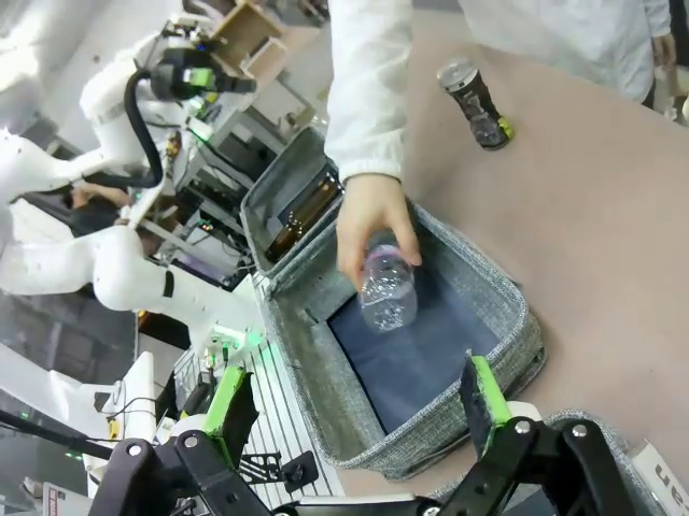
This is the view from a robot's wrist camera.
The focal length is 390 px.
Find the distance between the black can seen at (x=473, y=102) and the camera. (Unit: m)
Roughly 0.438 metres.
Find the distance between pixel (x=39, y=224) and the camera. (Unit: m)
Roughly 2.525 metres.
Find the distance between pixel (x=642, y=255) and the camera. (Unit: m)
Roughly 0.311 metres.
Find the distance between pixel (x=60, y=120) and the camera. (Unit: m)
Roughly 3.544 metres.
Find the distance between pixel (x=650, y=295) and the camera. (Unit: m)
Roughly 0.291 metres.
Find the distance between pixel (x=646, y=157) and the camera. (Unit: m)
Roughly 0.340 metres.
